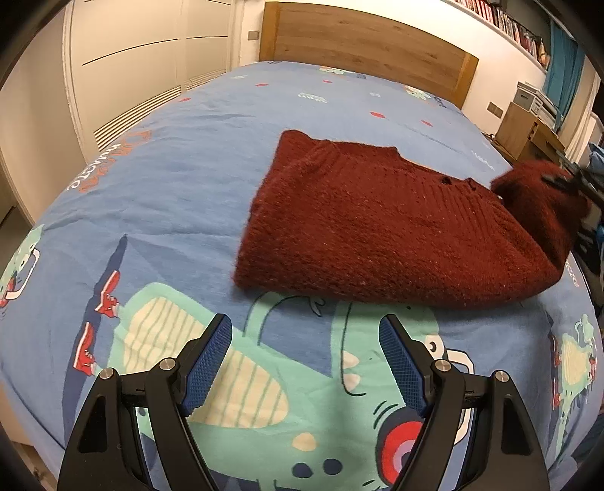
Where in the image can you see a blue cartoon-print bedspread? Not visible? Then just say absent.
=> (170, 196)
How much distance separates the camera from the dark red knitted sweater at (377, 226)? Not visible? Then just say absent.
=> It's 19 cm away.
